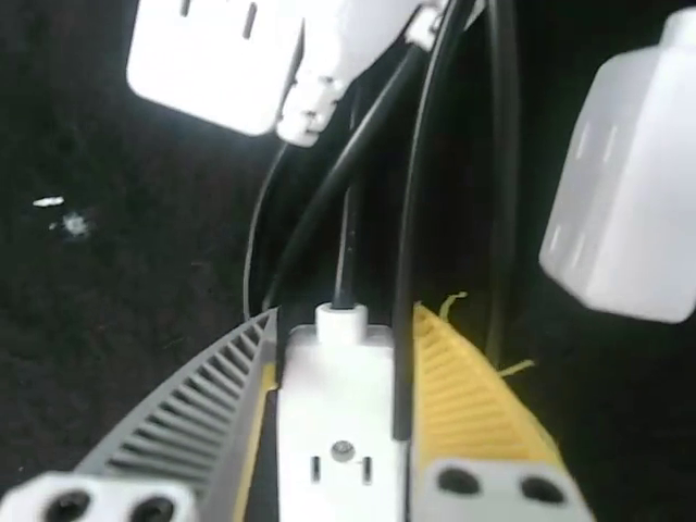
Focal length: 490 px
The camera is separated from pixel (440, 392) by 10 centimeters.
When pixel (178, 213) and the white outlet block at (212, 56) are compared by camera distance, the farther is pixel (178, 213).
The z-distance from the camera to the white two-prong plug at (312, 100) is 9 centimeters.
